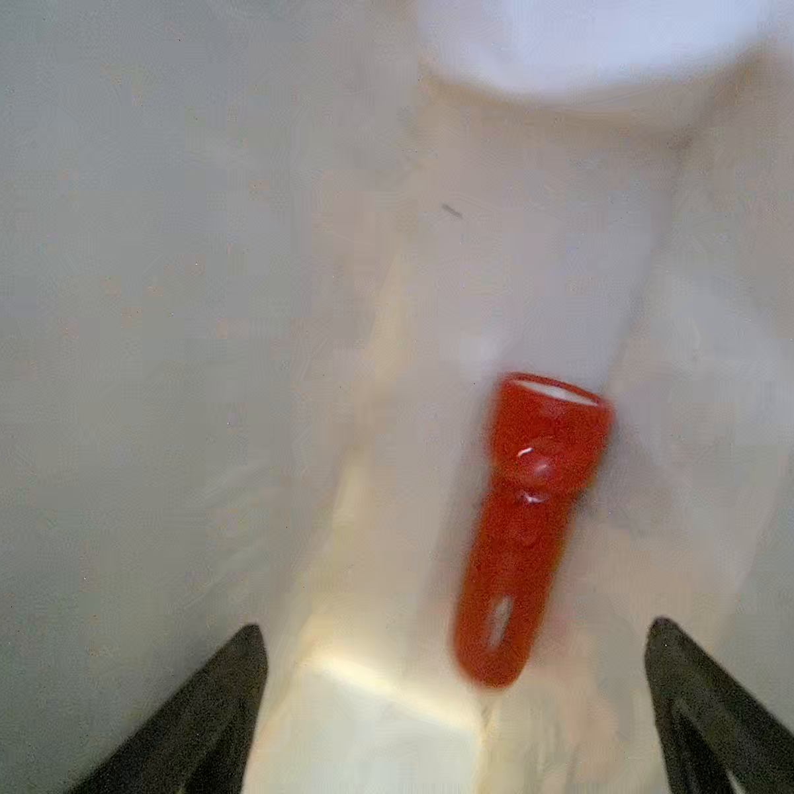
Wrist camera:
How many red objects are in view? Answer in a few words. One red object.
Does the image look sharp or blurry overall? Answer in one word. Blurry
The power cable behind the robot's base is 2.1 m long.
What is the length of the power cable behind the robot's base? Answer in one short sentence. The power cable is 2.1 m long.
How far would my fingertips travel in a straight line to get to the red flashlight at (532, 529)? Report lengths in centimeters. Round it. 8 cm.
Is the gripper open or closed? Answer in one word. Open
